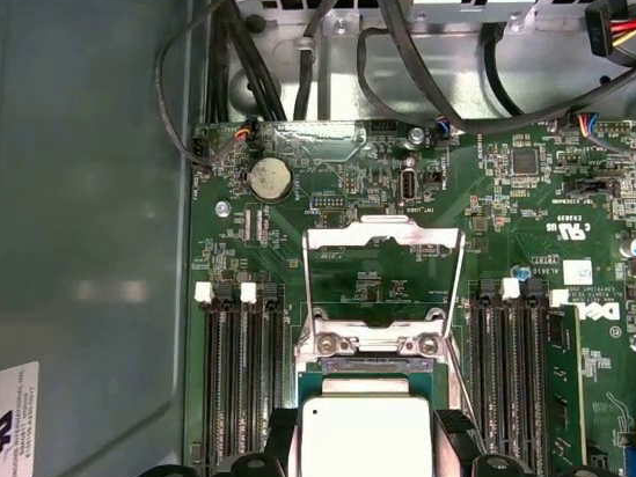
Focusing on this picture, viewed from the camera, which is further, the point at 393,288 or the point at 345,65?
the point at 345,65

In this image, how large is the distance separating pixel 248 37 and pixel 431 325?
17.3 centimetres

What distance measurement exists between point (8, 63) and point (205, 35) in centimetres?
15.7

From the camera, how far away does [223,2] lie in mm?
231

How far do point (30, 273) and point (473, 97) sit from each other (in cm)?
21.0

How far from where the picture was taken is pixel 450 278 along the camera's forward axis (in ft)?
0.705

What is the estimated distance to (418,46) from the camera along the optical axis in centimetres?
24.1

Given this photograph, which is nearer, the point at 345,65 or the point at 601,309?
the point at 601,309

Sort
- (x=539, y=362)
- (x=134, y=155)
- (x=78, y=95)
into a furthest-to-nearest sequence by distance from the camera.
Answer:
(x=539, y=362)
(x=134, y=155)
(x=78, y=95)

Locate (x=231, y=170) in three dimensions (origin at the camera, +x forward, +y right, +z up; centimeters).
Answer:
(22.8, -4.3, 3.4)

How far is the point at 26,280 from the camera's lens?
116 millimetres

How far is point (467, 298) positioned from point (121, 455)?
156 millimetres

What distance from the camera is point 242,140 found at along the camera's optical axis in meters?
0.228

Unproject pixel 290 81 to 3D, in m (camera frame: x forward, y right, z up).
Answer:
(0.248, -0.015, 0.085)

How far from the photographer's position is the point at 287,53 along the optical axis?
0.250m

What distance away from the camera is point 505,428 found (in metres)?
0.205

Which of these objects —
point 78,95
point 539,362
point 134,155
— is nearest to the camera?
point 78,95

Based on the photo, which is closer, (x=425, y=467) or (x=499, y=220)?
(x=425, y=467)

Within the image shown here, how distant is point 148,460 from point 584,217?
0.722 ft

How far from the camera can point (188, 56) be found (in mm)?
226

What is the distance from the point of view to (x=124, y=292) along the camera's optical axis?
0.167 meters

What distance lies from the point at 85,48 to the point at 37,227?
59 millimetres

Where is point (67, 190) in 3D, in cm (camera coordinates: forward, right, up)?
(13.2, -7.2, 1.4)
